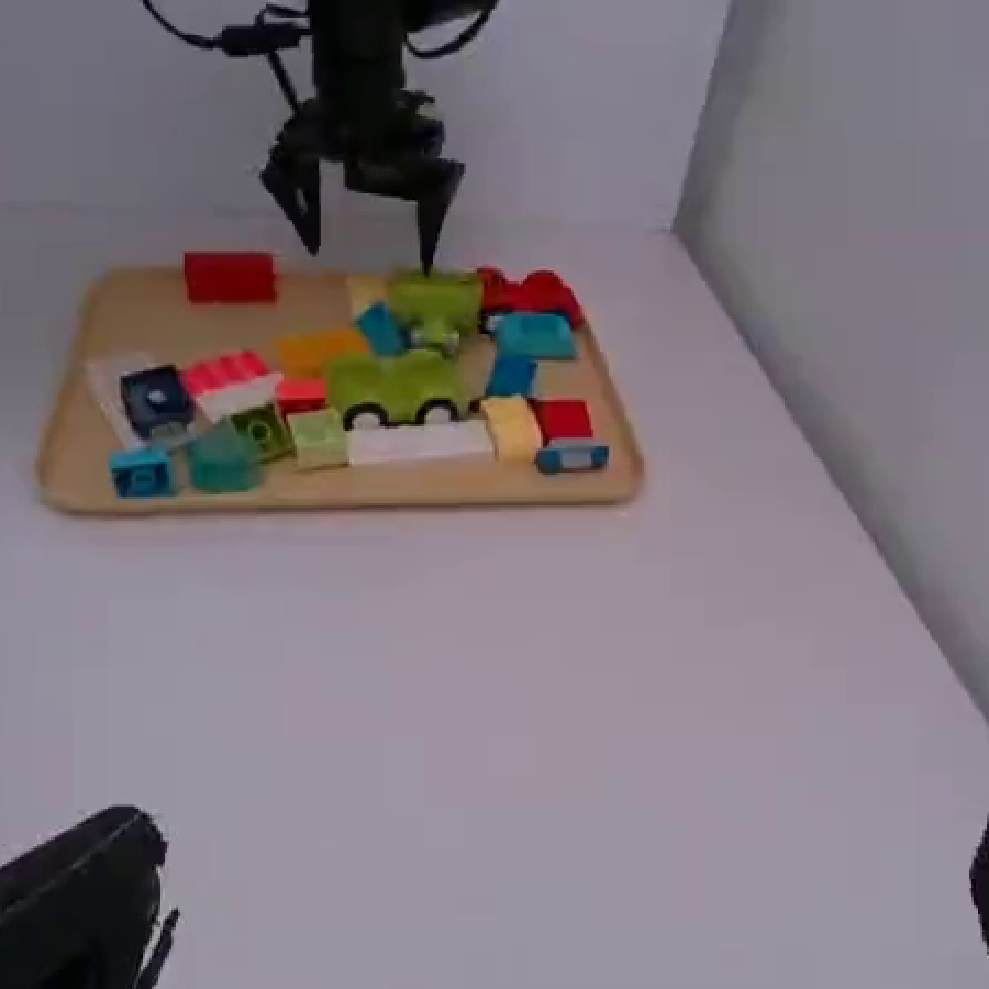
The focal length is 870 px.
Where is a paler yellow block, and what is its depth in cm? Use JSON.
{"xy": [513, 427], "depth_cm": 58.5}
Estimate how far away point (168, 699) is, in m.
0.421
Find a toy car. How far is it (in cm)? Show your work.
Location: (412, 390)
Endpoints: (332, 400), (460, 381)
Apparent span = √((460 − 332)² + (400 − 381)²) = 129 px
Physical span ≈ 8.7 cm
Distance = focal length × physical span / apparent span = 870 × 8.7 / 129 = 58.7 cm
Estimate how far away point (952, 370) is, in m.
0.552
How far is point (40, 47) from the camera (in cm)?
64.9
